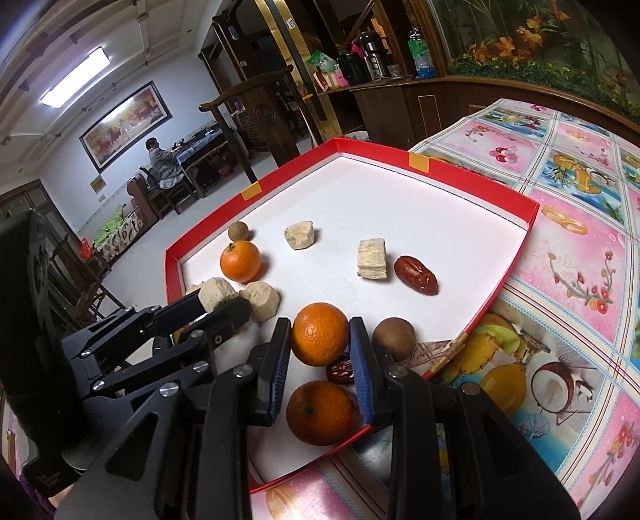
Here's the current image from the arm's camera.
[request] In terms of distance to the camera, which is greater: the point at x=245, y=381 or the point at x=388, y=443?
[reply] The point at x=388, y=443
[request] Does the point at x=134, y=238 or the point at x=126, y=281 sit farther from the camera?
[reply] The point at x=134, y=238
[request] what depth is the point at x=364, y=86 at
[reply] 1197 mm
